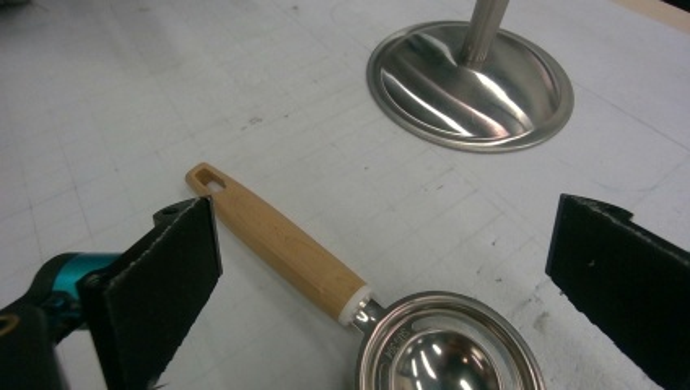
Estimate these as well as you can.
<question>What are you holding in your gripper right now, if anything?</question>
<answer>Nothing, the gripper is open.</answer>
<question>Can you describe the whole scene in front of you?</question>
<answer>My two black gripper fingers are open above a whitish surface with faint grid lines and some marks. Between them lies a shiny metal utensil with a round, bowl-like end and a light wooden handle. Farther back is a round, shiny metal base with a post rising from it.</answer>
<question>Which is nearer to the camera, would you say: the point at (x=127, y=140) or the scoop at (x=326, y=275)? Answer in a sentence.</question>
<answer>The scoop at (x=326, y=275) is nearer the lens.</answer>
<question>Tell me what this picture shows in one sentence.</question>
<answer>It shows an open black gripper over a pale surface with a wooden-handled metal utensil and a round metal base with a post.</answer>
